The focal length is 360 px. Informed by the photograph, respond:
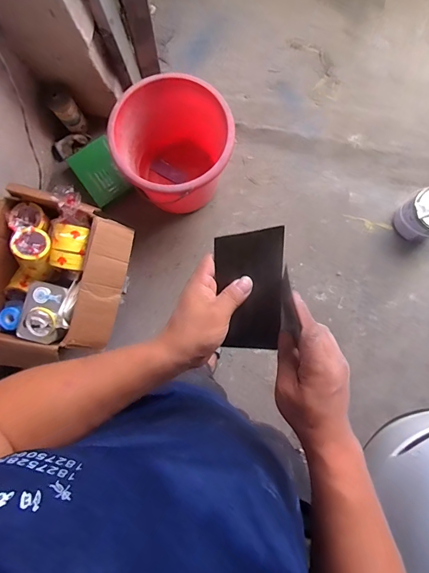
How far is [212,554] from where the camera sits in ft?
0.771

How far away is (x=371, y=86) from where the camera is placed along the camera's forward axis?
4.967 feet

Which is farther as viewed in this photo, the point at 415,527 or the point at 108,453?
the point at 415,527

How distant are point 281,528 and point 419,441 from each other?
0.667m

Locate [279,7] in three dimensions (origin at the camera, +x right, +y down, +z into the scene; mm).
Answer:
(291, -1242, 1593)

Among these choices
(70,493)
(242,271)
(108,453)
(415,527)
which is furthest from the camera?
(415,527)

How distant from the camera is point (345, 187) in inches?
56.08

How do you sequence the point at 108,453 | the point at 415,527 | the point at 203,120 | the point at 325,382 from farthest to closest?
the point at 203,120
the point at 415,527
the point at 325,382
the point at 108,453

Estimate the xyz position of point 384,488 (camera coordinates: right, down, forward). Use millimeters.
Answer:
(367, 433, 768)

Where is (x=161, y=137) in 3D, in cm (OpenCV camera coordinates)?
(-19.9, -56.2, 135.1)

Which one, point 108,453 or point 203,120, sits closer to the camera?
point 108,453

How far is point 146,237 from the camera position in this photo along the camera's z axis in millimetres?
1403

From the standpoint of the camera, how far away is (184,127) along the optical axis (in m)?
1.364

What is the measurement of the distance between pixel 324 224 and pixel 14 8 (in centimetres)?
118.2

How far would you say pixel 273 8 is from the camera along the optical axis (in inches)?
62.53

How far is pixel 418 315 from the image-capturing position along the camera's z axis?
4.591 ft

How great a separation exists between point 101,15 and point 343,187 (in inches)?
39.57

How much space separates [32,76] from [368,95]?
130.1 centimetres

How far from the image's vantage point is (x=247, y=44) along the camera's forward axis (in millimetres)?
1549

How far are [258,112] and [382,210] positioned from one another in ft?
2.094

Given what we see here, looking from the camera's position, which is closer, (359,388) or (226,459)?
(226,459)

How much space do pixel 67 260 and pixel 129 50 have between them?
73.9 cm

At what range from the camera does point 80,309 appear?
1.049 metres
